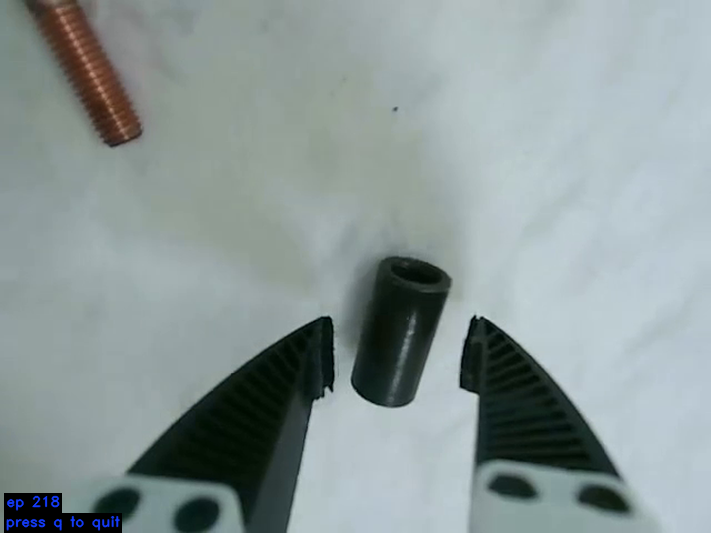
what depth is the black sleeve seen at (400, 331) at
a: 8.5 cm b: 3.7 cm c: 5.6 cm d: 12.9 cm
d

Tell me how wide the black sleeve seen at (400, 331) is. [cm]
1.9 cm.

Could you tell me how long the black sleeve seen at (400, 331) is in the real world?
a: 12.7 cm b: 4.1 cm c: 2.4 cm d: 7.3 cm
b

